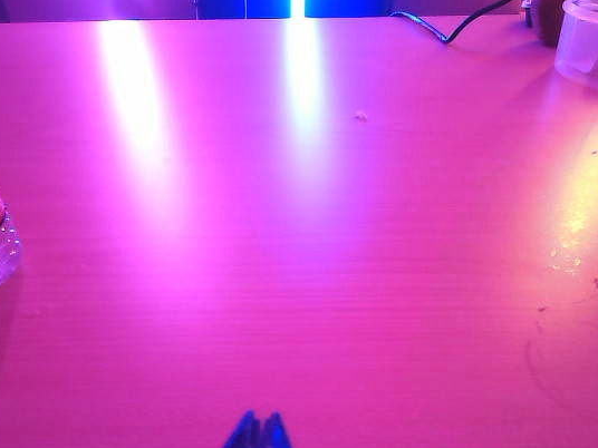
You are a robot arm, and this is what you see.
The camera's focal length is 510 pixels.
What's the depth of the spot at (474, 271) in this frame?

12.4 inches

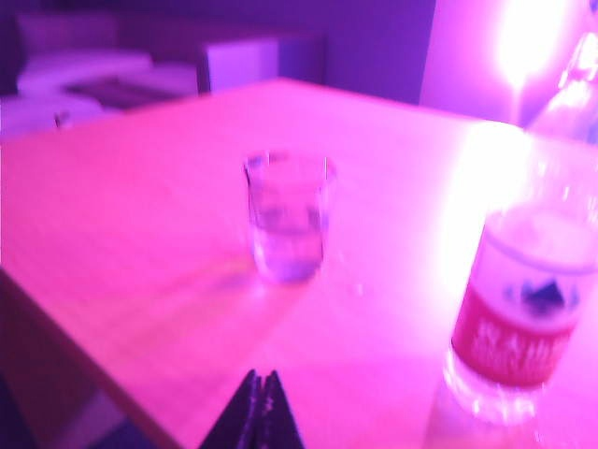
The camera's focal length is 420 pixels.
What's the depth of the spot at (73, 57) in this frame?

105.7 inches

